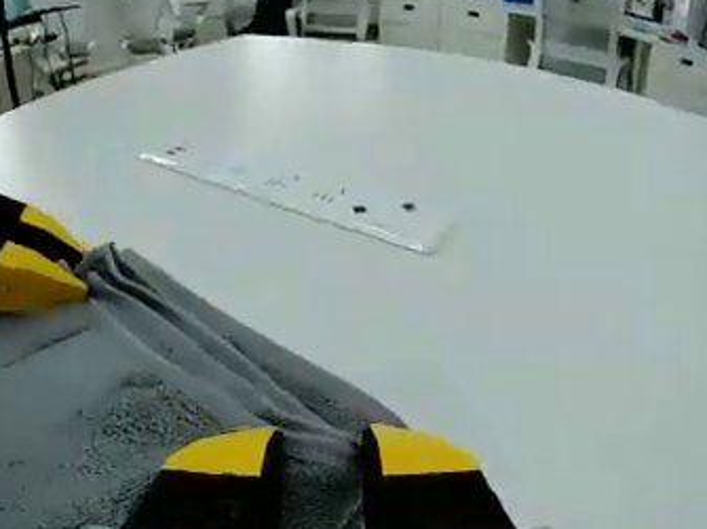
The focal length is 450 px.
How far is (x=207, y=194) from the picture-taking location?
0.313 meters

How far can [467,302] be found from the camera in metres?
0.226

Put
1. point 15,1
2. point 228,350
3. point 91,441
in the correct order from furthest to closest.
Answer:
point 15,1, point 228,350, point 91,441

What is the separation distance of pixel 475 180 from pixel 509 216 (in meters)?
0.055

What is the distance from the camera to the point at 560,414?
6.64 inches

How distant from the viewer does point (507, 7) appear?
209.5 cm

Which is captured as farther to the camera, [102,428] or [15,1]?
[15,1]

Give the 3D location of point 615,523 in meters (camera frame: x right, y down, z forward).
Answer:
(0.100, 0.098, 0.125)

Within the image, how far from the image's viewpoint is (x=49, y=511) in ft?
0.325

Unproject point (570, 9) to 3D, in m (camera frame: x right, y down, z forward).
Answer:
(1.183, -1.299, 1.873)

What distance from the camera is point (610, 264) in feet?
0.820

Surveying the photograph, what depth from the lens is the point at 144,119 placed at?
18.32 inches

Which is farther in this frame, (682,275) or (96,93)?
(96,93)

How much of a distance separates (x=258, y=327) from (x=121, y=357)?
70mm

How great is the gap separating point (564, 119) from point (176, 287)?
1.556 ft

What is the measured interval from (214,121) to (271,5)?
2378 millimetres

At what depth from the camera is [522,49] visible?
223.5cm

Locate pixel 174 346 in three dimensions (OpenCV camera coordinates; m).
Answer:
(-0.068, 0.033, 0.161)

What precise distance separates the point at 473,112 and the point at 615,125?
7.67 inches

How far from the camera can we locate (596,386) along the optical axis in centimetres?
17.8

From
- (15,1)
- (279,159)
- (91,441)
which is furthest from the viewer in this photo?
(15,1)

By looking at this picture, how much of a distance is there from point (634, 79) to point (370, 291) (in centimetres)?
241.9

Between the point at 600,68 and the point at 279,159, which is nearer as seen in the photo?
the point at 279,159
